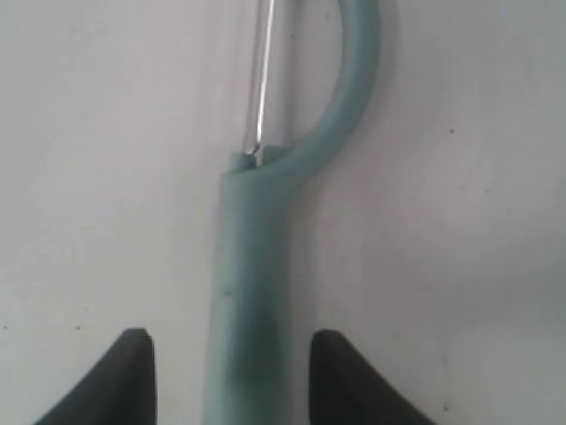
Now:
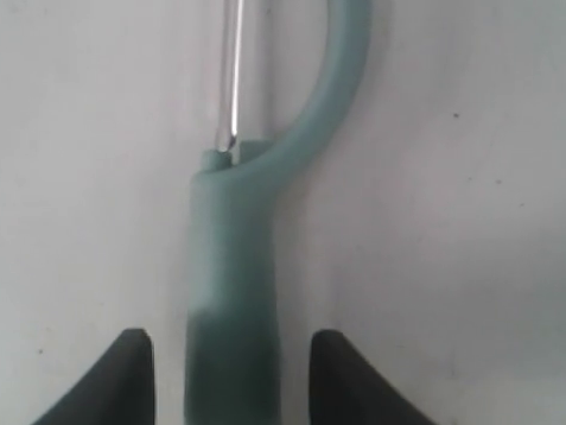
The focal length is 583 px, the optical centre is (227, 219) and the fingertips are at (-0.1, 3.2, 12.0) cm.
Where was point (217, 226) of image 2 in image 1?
[241, 218]
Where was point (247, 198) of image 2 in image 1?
[268, 196]
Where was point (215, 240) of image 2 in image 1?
[239, 231]
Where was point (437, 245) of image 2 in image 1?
[434, 243]
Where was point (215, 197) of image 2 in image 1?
[240, 194]
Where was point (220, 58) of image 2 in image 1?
[249, 74]
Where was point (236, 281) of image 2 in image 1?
[256, 268]
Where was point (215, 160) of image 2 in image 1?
[241, 162]
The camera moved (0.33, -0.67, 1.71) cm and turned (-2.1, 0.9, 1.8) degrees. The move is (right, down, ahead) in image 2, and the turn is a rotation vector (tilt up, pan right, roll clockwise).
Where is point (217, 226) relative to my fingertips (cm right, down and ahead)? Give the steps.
Same point in image 1: (241, 218)
Lens distortion: small
With the camera's turn undone = (241, 218) rotated by (2.1, -0.9, -1.8) degrees = (231, 196)
Shift in y = 196 − 226 = -30 px
Pixels from centre = 196 − 219 = -23 px
Depth = (focal length × move down − pixels from centre × move ahead) ÷ shift = (583 × (-0.67) − (-23) × 1.71) ÷ (-30) = (-390.61 − (-39.33)) ÷ (-30) = -351.28 ÷ (-30) = 11.7 cm
Right of the camera = (x − centre x) × depth ÷ focal length = (217 − 227) × 11.7 ÷ 583 = -0.2 cm
Down from the camera = (y − centre y) × depth ÷ focal length = (226 − 219) × 11.7 ÷ 583 = 0.1 cm
From the fingertips = (right, down, depth) − fingertips = (-0.2, 0.1, 11.7) − (-0.1, 3.2, 12.0) = (-0.1, -3.1, -0.3) cm
Is that point where the fingertips would close? no
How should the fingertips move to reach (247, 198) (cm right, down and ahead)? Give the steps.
Same point in image 1: (268, 196)
Lens distortion: small
With the camera's turn undone = (268, 196) rotated by (2.1, -0.9, -1.8) degrees = (258, 173)
Shift in y = 173 − 198 = -25 px
Pixels from centre = 173 − 219 = -46 px
Depth = (focal length × move down − pixels from centre × move ahead) ÷ shift = (583 × (-0.67) − (-46) × 1.71) ÷ (-25) = (-390.61 − (-78.66)) ÷ (-25) = -311.95 ÷ (-25) = 12.5 cm
Right of the camera = (x − centre x) × depth ÷ focal length = (247 − 227) × 12.5 ÷ 583 = 0.4 cm
Down from the camera = (y − centre y) × depth ÷ focal length = (198 − 219) × 12.5 ÷ 583 = -0.5 cm
From the fingertips = (right, down, depth) − fingertips = (0.4, -0.5, 12.5) − (-0.1, 3.2, 12.0) = (0.5, -3.7, 0.5) cm
Is that point where the fingertips would close? no
